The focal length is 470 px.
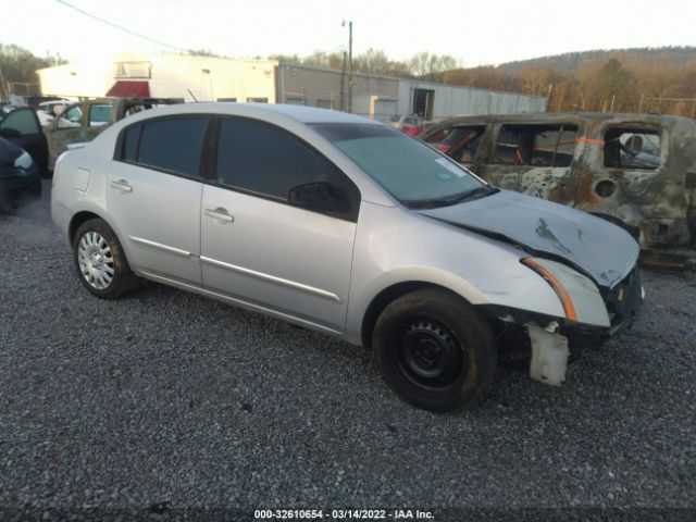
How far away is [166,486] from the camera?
208 cm

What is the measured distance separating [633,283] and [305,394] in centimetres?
204

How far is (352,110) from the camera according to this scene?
39312mm

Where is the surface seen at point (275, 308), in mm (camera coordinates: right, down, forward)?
(-469, 307, 3072)

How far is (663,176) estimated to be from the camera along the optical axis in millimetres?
4723

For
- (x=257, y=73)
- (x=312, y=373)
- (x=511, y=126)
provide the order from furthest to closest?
1. (x=257, y=73)
2. (x=511, y=126)
3. (x=312, y=373)

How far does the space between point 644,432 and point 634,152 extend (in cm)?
379

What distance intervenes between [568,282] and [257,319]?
2335 mm

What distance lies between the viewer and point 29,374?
2.89 meters

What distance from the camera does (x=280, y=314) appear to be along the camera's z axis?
121 inches

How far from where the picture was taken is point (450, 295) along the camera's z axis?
8.09ft

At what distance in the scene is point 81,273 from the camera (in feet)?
13.2

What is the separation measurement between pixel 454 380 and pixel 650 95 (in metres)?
67.2

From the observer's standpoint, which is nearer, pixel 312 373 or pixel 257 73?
pixel 312 373

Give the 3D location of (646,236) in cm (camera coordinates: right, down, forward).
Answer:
(304, -25, 481)

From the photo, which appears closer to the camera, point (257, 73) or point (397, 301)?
point (397, 301)

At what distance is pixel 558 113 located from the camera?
17.5 ft

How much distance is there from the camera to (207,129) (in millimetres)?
3324

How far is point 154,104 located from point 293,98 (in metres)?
24.9

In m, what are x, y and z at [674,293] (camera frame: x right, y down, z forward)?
(3.13, 0.31, 4.54)

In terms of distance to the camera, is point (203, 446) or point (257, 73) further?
point (257, 73)

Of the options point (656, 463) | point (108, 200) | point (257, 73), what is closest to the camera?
point (656, 463)

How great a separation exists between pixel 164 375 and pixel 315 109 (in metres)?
2.18
